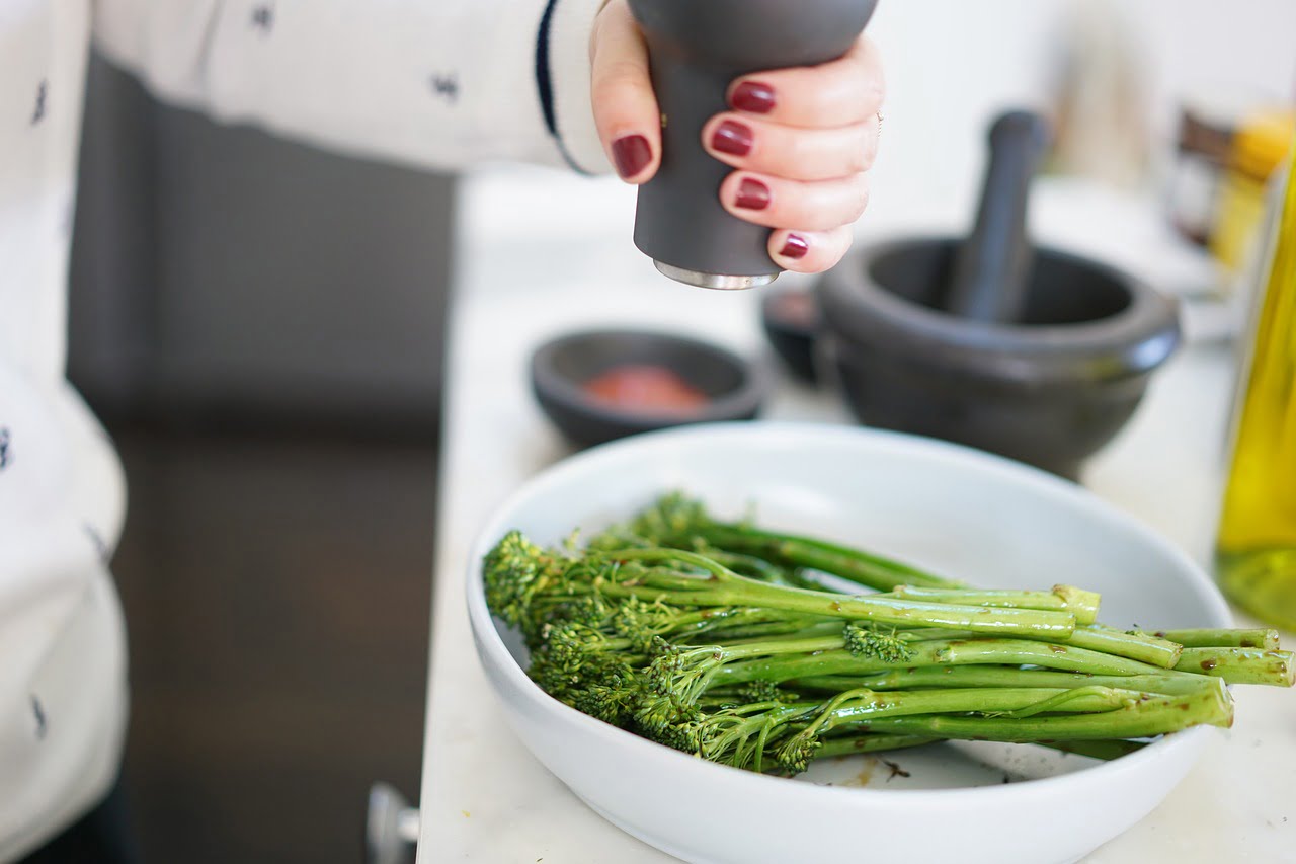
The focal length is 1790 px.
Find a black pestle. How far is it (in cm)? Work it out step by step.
Position in the image: (1002, 225)
Edges: (981, 320), (1026, 113)
Size in pixels = √((1026 - 981)² + (320 - 113)²) = 212 px
Real size ≈ 9.0 cm
Distance = focal length × real size / size in pixels = 1790 × 9.0 / 212 = 76.0 cm
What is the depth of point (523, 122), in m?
0.703
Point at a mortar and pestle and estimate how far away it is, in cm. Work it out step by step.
Position in the image: (994, 329)
Edges: (820, 299), (1167, 356)
Size in pixels = √((1167 - 820)² + (356 - 299)²) = 352 px
Real size ≈ 14.4 cm
Distance = focal length × real size / size in pixels = 1790 × 14.4 / 352 = 73.2 cm
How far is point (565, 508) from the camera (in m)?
0.674
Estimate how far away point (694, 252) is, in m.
0.553
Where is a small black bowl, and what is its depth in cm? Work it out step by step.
Position in the image: (638, 347)
Edges: (532, 382), (767, 382)
Size in pixels = 767 - 532 = 235 px
Real size ≈ 10.5 cm
Distance = focal length × real size / size in pixels = 1790 × 10.5 / 235 = 80.0 cm
